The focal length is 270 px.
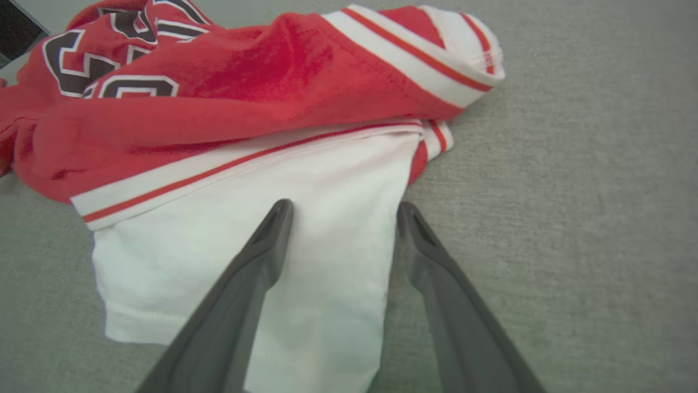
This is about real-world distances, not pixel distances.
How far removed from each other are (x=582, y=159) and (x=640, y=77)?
69 mm

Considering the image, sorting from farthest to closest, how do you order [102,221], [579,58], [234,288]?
[579,58] > [102,221] > [234,288]

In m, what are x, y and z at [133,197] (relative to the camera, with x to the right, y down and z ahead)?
(-0.096, 0.002, 0.117)

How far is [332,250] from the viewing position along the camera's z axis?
0.103m

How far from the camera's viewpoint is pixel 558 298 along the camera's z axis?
9.3 cm

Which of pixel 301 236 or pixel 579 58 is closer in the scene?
pixel 301 236

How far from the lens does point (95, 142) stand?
111mm

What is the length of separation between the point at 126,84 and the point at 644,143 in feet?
0.773

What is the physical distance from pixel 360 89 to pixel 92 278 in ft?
0.545

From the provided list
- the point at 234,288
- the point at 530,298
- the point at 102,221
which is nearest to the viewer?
the point at 234,288

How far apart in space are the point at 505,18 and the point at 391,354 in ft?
0.684

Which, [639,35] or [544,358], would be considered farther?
[639,35]

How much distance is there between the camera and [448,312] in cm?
6.6

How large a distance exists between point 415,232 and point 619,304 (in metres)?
0.077

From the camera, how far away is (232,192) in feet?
0.381

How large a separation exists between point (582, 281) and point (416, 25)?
0.121 meters

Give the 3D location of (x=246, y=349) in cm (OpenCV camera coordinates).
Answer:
(-2.5, 3.9, 6.5)

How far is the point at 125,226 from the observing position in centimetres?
11.6

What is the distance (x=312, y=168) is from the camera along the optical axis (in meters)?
0.116

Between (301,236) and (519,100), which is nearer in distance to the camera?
(301,236)

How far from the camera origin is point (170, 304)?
106mm

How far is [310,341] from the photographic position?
0.329 feet

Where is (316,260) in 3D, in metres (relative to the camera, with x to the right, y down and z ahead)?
(-0.012, 0.025, 0.103)
